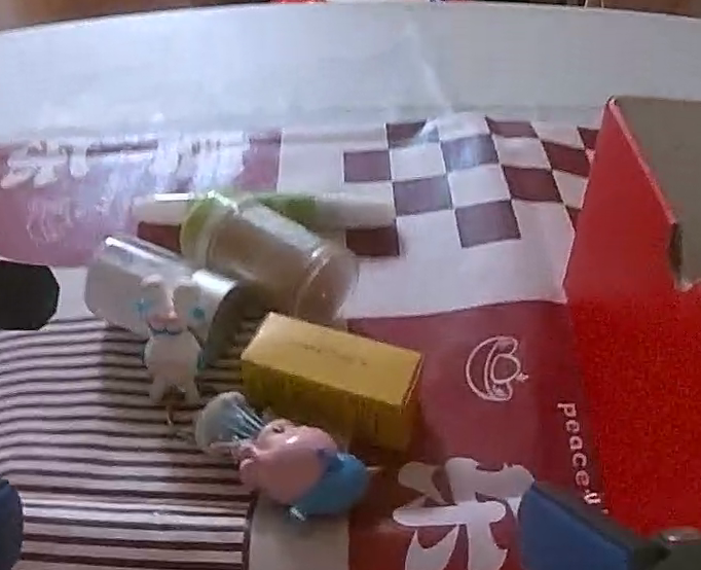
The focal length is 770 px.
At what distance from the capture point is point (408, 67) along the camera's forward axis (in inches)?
21.74

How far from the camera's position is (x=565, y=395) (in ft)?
1.074

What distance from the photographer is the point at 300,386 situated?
0.993 feet

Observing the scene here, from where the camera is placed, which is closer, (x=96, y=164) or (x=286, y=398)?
(x=286, y=398)

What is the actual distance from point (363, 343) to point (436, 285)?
0.264 feet

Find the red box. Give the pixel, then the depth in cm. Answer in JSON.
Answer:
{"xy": [659, 388], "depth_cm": 24.4}

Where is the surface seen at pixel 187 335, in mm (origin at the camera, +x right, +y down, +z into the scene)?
(-68, 21, 315)

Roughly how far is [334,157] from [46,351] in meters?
0.209

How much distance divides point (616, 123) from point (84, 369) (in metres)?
0.258

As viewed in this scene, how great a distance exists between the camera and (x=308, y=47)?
1.887ft

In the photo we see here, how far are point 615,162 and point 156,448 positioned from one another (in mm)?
223

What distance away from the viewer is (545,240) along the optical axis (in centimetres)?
39.6

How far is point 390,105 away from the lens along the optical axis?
0.512 meters

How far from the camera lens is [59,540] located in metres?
0.273

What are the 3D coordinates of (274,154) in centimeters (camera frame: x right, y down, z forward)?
(-4.6, -8.0, 46.6)

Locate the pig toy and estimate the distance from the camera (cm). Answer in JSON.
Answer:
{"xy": [305, 462], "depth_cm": 27.4}

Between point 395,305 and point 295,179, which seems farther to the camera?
point 295,179

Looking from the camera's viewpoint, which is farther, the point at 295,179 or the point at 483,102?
the point at 483,102

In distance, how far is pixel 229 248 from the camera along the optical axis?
35.1cm
